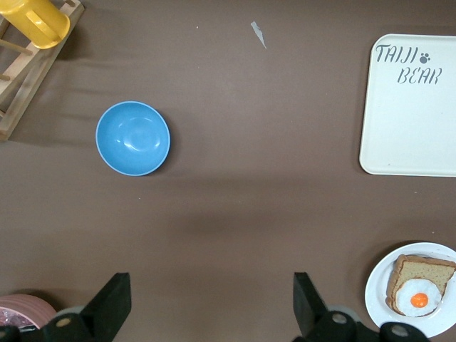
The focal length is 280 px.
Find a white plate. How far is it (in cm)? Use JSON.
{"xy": [409, 128], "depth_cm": 53.3}
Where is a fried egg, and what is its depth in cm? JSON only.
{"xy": [418, 297], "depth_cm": 56.1}
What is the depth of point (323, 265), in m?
0.59
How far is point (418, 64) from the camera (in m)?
0.51
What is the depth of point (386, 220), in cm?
57.0
